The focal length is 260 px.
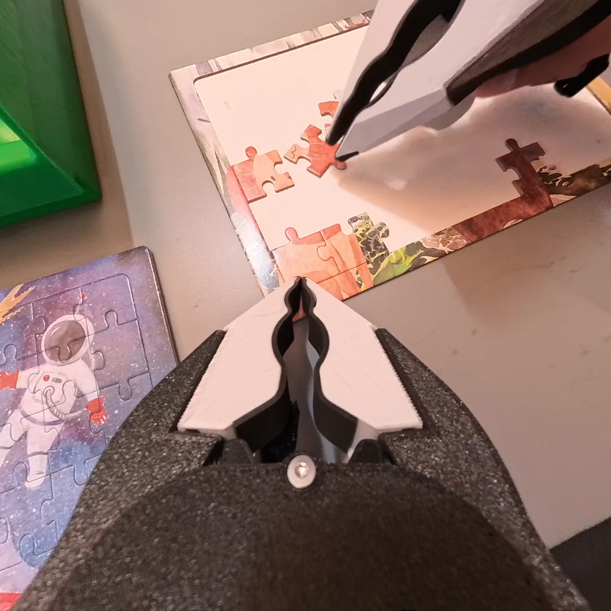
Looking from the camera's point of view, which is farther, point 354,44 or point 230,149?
point 354,44

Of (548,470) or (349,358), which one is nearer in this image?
(349,358)

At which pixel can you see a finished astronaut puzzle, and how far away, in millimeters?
(66, 380), 138 millimeters

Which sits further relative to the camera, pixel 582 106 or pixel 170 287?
pixel 582 106

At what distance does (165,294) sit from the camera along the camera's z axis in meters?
0.15

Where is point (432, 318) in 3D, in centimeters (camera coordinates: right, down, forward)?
(7.5, 0.7, 15.3)

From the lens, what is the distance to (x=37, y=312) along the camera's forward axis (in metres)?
0.15

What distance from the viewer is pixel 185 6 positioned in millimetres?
216

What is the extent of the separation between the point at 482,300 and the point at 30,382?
0.26 meters

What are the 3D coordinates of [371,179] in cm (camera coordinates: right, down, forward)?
(4.5, -8.6, 17.6)

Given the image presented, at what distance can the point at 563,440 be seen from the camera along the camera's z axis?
136 millimetres

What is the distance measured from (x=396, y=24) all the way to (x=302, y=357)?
0.556ft

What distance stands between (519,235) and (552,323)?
0.191ft

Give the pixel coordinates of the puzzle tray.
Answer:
(211, 132)

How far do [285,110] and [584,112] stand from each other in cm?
22.2

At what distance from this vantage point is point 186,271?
0.16 meters

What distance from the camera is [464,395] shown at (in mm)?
142

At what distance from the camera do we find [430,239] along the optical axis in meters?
0.17

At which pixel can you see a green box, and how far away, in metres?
(33,115), 0.122 metres

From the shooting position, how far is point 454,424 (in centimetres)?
6.4
